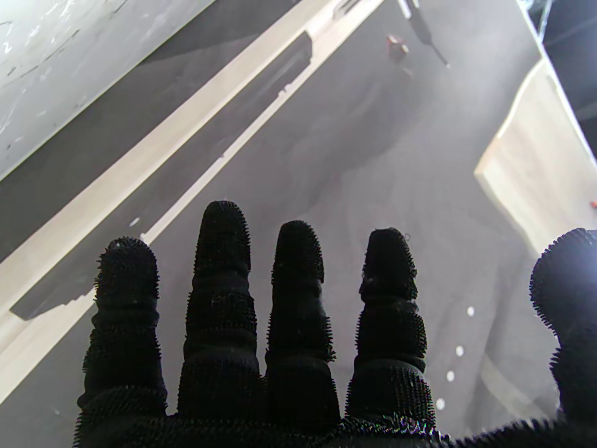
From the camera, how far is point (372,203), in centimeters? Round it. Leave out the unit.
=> 63
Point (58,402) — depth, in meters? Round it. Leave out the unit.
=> 0.36
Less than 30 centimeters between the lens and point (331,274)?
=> no
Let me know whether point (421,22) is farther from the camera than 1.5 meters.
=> no
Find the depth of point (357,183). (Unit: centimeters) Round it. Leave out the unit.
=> 61
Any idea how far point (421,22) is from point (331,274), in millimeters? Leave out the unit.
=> 586
